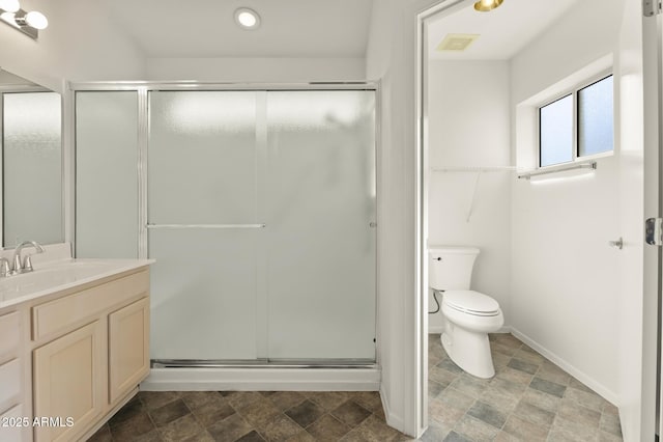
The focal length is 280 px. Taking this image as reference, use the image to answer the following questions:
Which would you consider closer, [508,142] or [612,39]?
[612,39]

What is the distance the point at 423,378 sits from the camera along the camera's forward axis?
142cm

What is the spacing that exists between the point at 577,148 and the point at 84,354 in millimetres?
3363

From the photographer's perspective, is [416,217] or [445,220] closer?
[416,217]

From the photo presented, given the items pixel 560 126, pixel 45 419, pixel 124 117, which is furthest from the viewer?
pixel 560 126

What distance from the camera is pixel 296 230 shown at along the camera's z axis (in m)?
1.88

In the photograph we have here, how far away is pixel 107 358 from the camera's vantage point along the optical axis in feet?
4.70

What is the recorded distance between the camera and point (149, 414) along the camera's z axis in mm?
1591

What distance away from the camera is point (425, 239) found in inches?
55.3

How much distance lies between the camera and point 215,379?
182 cm

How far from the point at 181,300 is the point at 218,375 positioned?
550 mm

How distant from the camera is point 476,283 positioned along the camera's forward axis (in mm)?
2564

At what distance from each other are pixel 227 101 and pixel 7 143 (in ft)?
3.80

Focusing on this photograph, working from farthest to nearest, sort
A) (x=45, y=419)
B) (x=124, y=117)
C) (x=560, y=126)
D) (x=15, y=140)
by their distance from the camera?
(x=560, y=126)
(x=124, y=117)
(x=15, y=140)
(x=45, y=419)

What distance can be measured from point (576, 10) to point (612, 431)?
8.41ft

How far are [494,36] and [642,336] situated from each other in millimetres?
2313

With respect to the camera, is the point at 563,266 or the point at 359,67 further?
the point at 359,67

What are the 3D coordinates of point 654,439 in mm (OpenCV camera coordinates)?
(1012, 684, 868)

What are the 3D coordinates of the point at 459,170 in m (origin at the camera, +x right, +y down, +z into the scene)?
(1.18, -0.46, 2.55)

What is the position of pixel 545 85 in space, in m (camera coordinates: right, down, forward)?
(1.67, -1.06, 2.16)

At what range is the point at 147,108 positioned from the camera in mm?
1849

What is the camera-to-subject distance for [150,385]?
180 cm

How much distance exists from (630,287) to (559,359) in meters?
1.31
